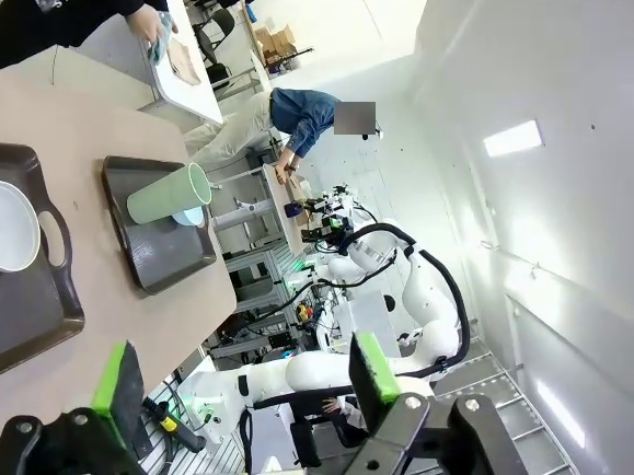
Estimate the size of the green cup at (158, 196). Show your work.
Physical size ~ 17.3 cm
Endpoints: (127, 207), (207, 180)
Apparent size = sqrt((207 - 127)**2 + (207 - 180)**2) = 84 px
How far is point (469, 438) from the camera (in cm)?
8.3
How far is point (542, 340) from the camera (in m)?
3.36
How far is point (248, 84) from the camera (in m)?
4.44
